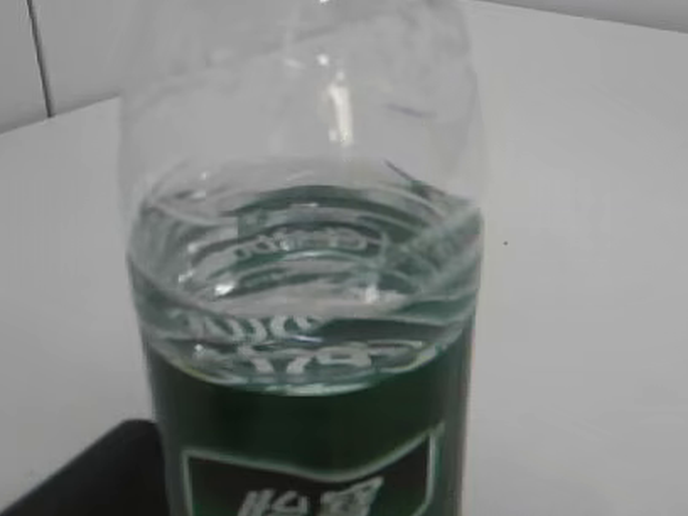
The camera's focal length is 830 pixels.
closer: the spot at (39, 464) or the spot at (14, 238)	spot at (39, 464)
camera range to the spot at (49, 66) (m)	0.453
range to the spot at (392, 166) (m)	0.398
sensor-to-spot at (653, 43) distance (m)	0.574
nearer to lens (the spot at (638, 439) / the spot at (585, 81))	spot at (638, 439)
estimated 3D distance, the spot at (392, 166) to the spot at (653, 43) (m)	0.287
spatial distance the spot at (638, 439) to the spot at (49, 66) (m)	0.358
